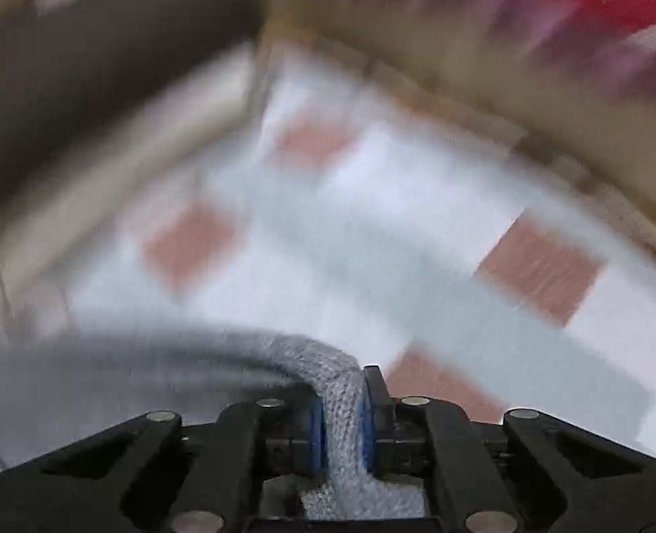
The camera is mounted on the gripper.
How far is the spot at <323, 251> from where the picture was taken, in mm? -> About 310mm.
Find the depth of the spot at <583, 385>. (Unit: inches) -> About 9.5in.
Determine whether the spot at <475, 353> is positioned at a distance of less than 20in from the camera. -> Yes.
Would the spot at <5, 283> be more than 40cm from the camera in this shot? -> No.
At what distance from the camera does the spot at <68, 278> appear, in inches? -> About 12.5in.
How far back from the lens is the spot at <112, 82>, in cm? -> About 30.4cm.
